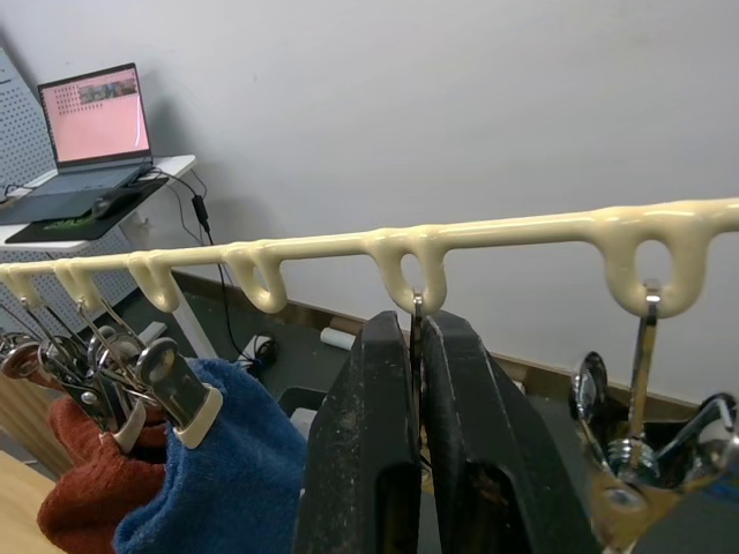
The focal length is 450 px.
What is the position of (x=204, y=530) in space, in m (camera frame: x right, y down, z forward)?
(-0.057, 0.090, 0.156)

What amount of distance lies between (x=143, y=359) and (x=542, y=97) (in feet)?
2.351

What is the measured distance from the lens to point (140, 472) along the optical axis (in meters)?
0.156

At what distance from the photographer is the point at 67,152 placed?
114.2 centimetres

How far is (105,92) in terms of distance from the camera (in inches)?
41.66

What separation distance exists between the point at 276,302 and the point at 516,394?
62 mm

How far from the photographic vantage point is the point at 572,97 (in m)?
0.672

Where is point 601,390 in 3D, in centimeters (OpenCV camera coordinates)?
(6.8, 3.4, 13.0)

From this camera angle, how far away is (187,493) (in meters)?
0.149

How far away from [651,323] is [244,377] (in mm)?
153

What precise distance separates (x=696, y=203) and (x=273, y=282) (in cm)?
8.6

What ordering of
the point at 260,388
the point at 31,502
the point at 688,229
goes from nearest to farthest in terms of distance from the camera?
the point at 688,229 < the point at 260,388 < the point at 31,502

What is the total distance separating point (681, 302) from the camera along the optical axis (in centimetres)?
8.1

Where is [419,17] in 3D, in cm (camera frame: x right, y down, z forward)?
(8.2, -40.5, 70.6)

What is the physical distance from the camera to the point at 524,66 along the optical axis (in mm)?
677

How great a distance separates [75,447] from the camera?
0.172 metres

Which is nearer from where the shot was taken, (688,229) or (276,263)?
(688,229)

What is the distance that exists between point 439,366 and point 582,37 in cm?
70.3

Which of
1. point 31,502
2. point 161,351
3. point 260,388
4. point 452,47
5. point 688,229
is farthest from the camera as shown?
point 452,47

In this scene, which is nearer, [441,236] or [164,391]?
[441,236]

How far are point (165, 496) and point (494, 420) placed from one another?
0.130m

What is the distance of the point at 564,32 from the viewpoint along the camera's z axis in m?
0.625

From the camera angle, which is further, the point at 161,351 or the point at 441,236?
the point at 161,351
